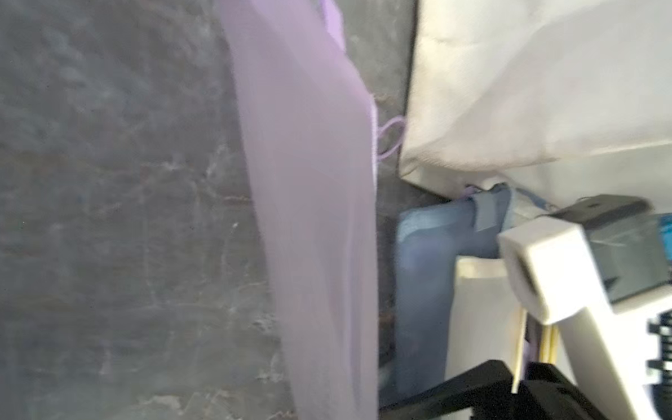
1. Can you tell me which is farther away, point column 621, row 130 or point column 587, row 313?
point column 621, row 130
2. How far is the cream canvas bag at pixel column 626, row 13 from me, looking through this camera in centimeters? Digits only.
17.0
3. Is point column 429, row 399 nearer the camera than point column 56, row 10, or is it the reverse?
point column 56, row 10
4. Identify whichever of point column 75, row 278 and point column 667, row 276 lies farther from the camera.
point column 667, row 276
